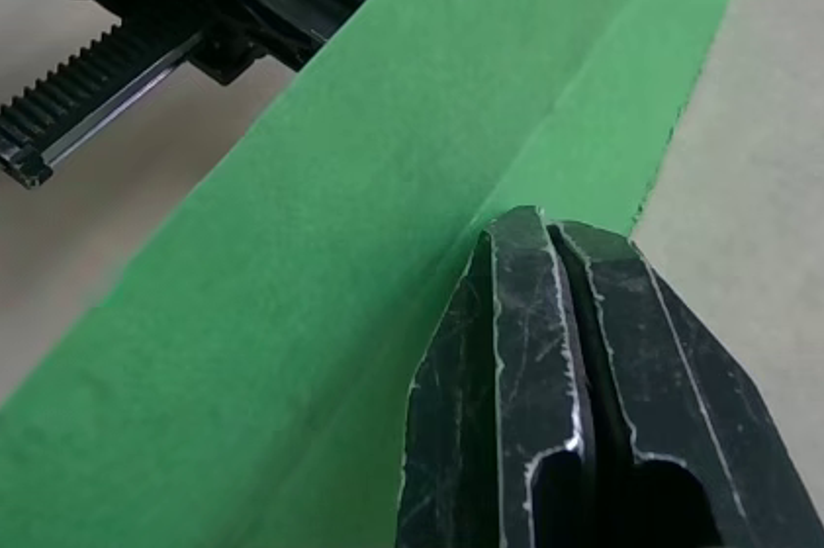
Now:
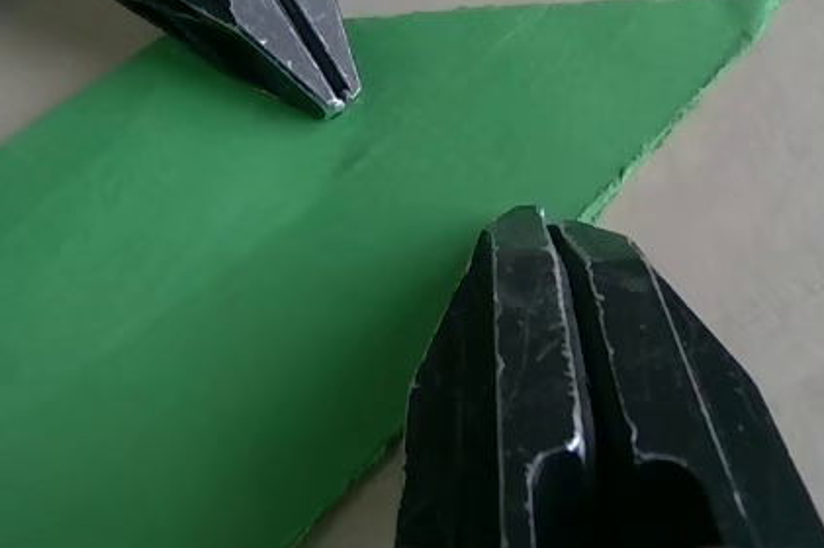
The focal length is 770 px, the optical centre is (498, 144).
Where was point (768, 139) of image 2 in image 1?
[768, 74]
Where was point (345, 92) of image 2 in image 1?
moved
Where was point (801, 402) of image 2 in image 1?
out of view
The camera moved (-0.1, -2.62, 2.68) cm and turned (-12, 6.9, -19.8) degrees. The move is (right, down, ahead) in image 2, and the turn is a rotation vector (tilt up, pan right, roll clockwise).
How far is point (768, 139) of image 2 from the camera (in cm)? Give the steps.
In image 1: (768, 74)
Lens distortion: small
Without the rotation = (768, 74) rotated by (12, -6.9, 19.8) degrees = (710, -4)
Disparity in y = -4 - 139 = -143 px
Pixels from centre = -4 - 144 = -148 px
Depth = (focal length * move down - pixels from centre * move ahead) / disparity = (770 * (-2.62) - (-148) * 2.68) / (-143) = (-2017.4 - (-396.64)) / (-143) = -1620.76 / (-143) = 11.3 cm
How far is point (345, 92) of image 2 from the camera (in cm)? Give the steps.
In image 1: it moved, so can't triangulate
Estimated depth ~ 11.6 cm
